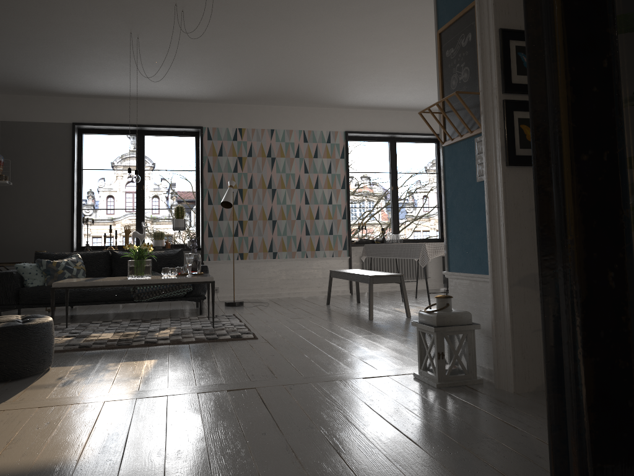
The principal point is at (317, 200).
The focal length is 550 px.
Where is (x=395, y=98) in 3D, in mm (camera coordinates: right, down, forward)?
(1207, -1562, 8373)

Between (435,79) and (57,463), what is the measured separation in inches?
258

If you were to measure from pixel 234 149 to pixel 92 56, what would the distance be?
2665mm

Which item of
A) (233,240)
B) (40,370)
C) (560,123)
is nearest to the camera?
(560,123)

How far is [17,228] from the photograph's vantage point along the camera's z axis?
756 cm

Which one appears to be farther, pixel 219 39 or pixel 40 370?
pixel 219 39

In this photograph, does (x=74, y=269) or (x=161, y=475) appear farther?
(x=74, y=269)

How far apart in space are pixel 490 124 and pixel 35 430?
2680 millimetres

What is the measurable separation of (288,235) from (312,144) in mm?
1518

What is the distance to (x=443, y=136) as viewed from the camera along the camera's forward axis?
11.7 ft

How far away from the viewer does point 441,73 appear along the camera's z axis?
359 centimetres

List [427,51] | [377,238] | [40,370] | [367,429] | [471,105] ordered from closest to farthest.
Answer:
[367,429] → [471,105] → [40,370] → [427,51] → [377,238]

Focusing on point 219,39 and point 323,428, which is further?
point 219,39

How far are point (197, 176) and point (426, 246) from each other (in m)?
4.08

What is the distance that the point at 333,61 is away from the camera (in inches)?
261

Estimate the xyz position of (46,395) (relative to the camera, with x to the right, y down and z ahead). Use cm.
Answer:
(-149, 107, 302)

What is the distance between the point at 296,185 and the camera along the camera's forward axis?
8.63 metres

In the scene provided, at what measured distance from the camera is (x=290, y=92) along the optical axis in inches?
311

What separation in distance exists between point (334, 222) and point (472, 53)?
18.6ft

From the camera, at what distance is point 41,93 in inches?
303

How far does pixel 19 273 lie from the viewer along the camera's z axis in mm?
6185

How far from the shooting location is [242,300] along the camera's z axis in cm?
749

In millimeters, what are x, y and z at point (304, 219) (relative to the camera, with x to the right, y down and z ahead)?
(-200, 292, 8618)
